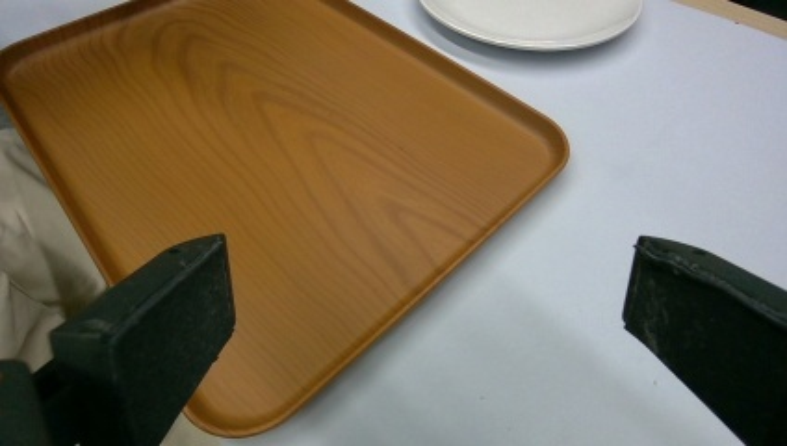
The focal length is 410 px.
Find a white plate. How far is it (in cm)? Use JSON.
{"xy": [542, 25], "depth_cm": 34.9}
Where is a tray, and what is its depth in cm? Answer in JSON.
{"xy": [260, 121], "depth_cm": 28.4}
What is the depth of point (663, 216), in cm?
23.9
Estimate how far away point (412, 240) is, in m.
0.23
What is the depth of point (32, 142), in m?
0.27
